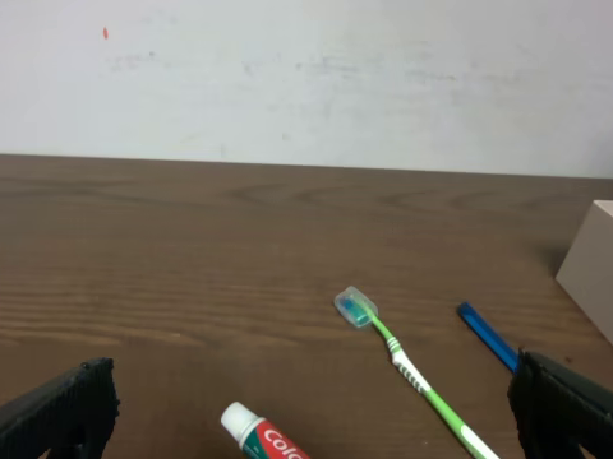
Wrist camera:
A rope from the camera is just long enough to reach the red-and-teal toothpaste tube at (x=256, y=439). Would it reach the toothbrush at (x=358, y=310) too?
no
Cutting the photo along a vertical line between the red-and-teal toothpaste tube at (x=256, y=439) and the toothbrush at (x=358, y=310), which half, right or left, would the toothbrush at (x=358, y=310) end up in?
right
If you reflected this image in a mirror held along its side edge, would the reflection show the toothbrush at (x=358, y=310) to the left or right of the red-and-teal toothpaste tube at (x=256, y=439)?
left
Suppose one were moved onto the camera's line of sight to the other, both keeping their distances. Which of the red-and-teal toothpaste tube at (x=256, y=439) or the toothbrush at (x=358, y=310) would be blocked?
the toothbrush
